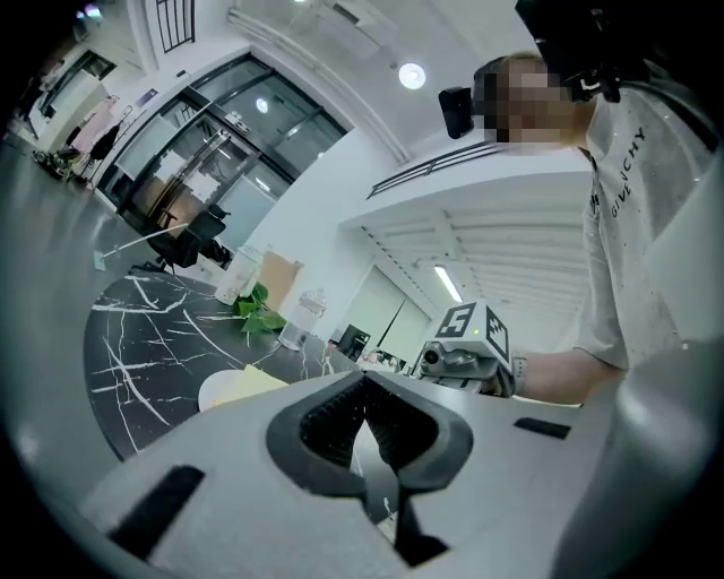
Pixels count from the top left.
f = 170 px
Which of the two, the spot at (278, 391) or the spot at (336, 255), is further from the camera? the spot at (336, 255)
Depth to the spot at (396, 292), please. approximately 4.80 m
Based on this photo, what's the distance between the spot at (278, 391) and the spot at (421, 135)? approximately 4.63 m
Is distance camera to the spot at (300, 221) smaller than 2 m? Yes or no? no
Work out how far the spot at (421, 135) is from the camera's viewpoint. approximately 2.90 m
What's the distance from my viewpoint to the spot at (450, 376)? approximately 0.16 m
